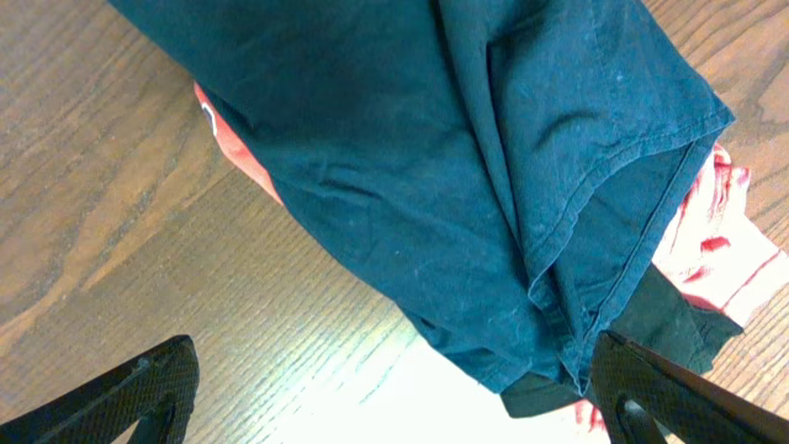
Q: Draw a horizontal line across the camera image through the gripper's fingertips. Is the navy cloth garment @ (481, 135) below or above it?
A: In the camera image, the navy cloth garment @ (481, 135) is above the gripper's fingertips.
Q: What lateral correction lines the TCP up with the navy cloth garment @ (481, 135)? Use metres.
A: Best guess: 0.048 m to the right.
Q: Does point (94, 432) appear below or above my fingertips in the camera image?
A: Point (94, 432) appears below the fingertips in the camera image.
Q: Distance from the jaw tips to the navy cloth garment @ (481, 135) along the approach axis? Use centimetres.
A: 14.3 cm.
